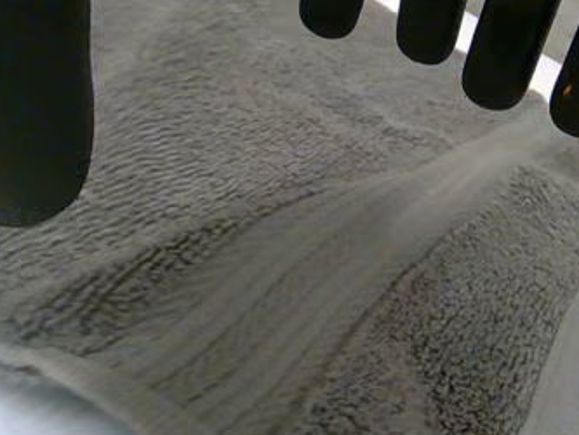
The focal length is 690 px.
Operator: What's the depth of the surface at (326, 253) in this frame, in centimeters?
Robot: Approximately 21.4 centimeters.
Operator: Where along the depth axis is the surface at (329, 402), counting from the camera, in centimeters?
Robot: That's 16.8 centimeters.
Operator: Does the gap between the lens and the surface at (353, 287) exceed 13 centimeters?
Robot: yep
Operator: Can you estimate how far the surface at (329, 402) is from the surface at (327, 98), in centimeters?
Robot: My estimate is 16.6 centimeters.
